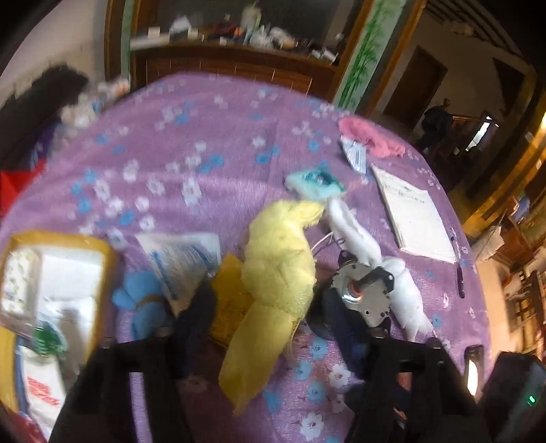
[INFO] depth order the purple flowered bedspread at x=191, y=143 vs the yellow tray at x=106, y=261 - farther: the purple flowered bedspread
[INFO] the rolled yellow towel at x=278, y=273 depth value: 12.6 cm
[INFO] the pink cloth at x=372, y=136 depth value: 42.5 cm
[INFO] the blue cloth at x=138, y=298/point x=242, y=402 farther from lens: the blue cloth at x=138, y=298
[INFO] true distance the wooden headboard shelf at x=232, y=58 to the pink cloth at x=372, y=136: 87.3 cm
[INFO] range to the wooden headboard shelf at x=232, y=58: 77.6 cm
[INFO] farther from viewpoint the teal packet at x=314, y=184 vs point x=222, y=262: the teal packet at x=314, y=184
